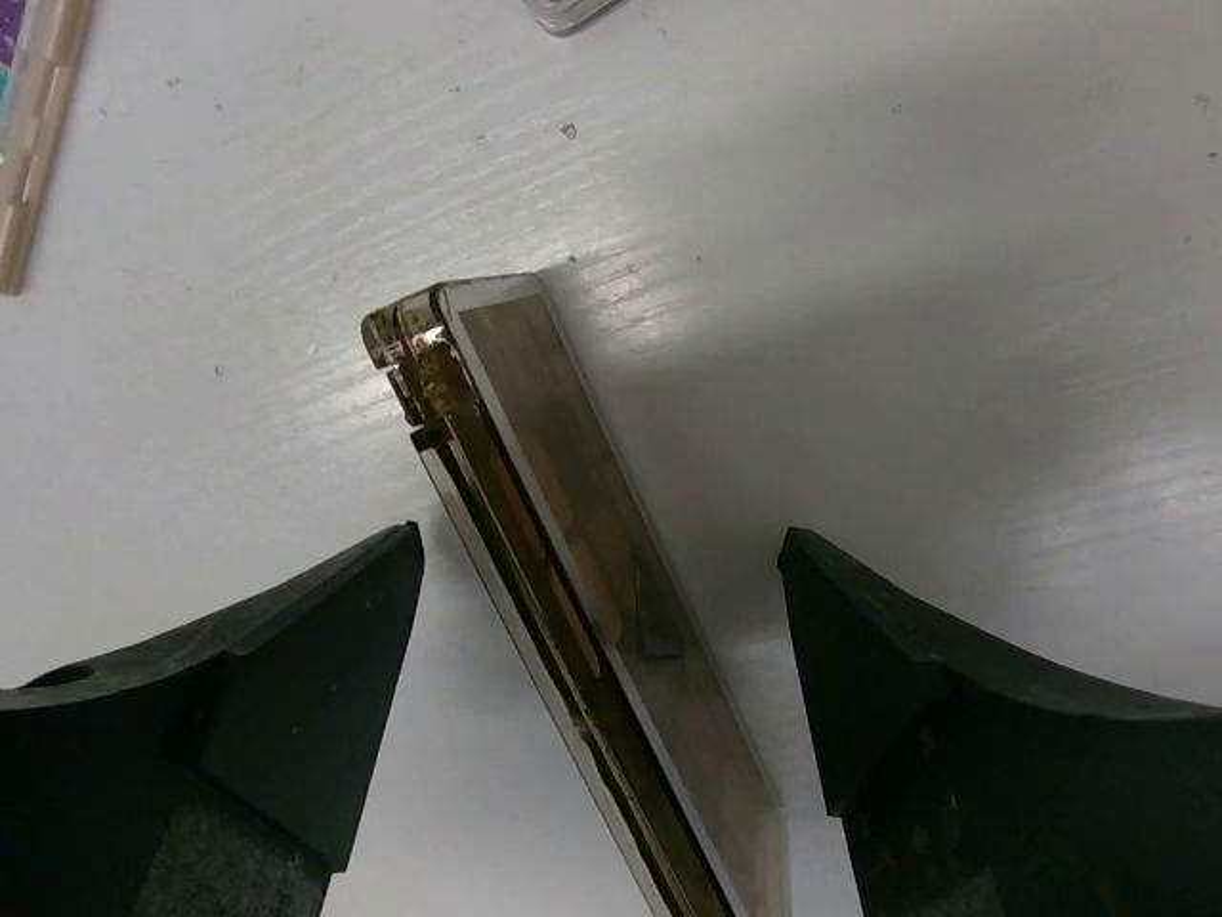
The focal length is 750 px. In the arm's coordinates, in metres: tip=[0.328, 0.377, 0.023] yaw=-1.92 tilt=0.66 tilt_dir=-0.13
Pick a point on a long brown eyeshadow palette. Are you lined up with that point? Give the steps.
Long brown eyeshadow palette: at (554, 480)
Spot straight below the gripper: (598, 549)
Error right in the image ≈ 0.001 m
Error up in the image ≈ 0.023 m
Image right, in the arm's axes = (cos(yaw), sin(yaw)) = (cos(-1.92), sin(-1.92)) = (-0.342, -0.940)
Image up, in the arm's axes = (-sin(yaw), cos(yaw)) = (0.940, -0.342)
Move = error right × image right + error up × image up = 0.001 × (-0.342, -0.940) + 0.023 × (0.940, -0.342) = (0.021, -0.009) m
Goal = tip + move = (0.328, 0.377) + (0.021, -0.009) = (0.349, 0.368) m
Distance to move = √(0.021² + (-0.009)²) = 0.023 m
Lined up (within 0.02 m)? 0.023 ≥ 0.02, so no
